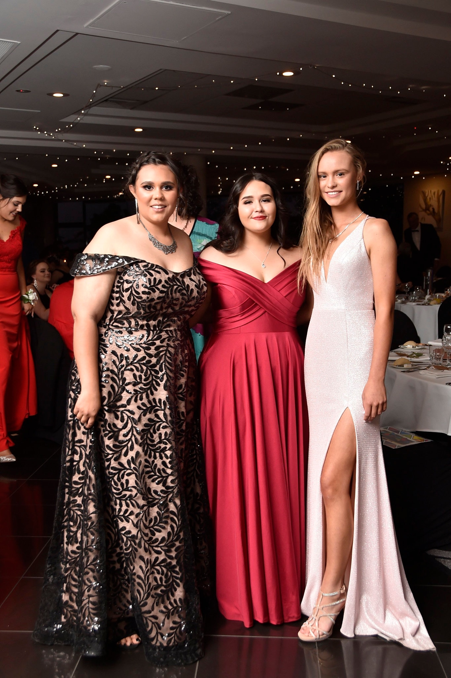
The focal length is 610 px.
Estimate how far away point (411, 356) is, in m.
3.580
